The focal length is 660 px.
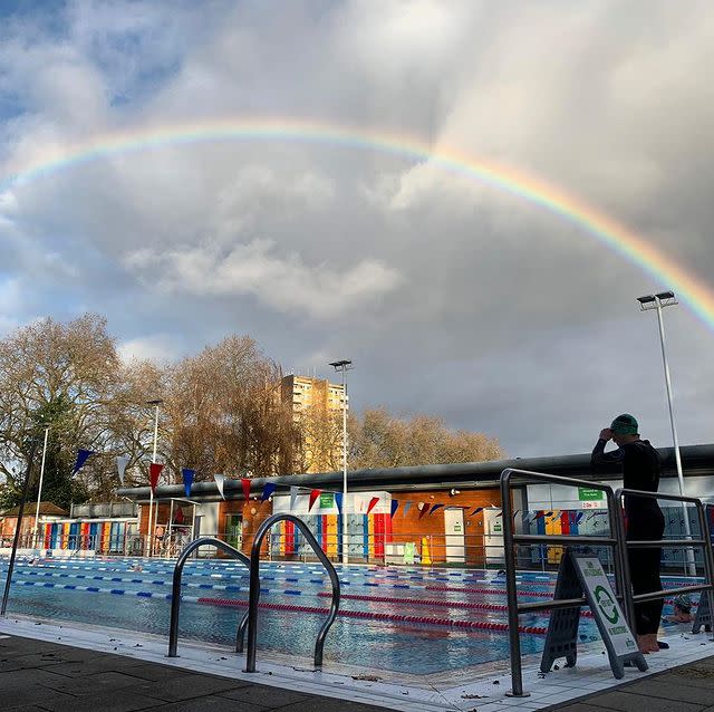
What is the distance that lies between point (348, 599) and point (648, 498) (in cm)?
795

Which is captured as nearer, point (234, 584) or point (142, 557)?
point (234, 584)

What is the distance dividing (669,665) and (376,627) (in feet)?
13.7

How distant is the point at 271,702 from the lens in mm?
3717

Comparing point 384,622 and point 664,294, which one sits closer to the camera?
point 384,622

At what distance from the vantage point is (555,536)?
4.57m

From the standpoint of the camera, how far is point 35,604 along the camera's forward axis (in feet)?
37.0

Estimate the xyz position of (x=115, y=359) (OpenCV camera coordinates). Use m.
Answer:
(-16.04, 0.26, 44.16)

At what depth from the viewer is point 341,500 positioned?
28016mm

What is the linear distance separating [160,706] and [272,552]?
27.5 metres

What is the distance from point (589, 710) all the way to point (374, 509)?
83.8 ft

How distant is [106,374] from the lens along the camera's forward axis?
4362 centimetres

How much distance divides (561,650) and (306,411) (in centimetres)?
5509

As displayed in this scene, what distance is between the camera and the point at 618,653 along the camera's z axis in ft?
14.5

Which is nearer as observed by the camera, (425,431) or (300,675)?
(300,675)

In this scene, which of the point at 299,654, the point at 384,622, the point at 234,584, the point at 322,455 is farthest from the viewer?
the point at 322,455

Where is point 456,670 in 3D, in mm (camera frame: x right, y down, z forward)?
(784, 2465, 5219)

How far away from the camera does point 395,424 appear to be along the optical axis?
63969 millimetres

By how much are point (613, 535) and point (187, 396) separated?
123 feet

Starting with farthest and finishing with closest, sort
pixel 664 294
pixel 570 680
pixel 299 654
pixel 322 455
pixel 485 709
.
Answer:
pixel 322 455
pixel 664 294
pixel 299 654
pixel 570 680
pixel 485 709

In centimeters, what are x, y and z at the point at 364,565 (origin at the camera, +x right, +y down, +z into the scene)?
(28, 812, 2581)

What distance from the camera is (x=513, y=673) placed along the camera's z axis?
3979 mm

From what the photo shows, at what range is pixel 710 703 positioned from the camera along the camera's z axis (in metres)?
3.68
